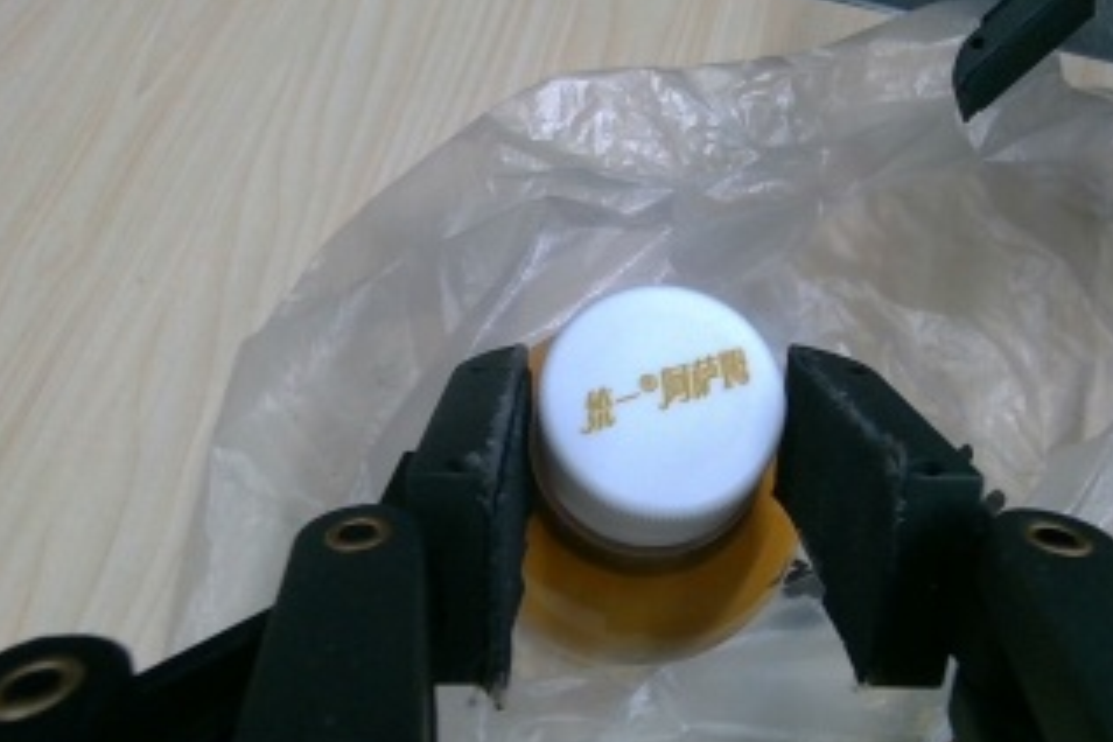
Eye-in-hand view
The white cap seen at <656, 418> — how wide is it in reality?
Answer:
1.1 inches.
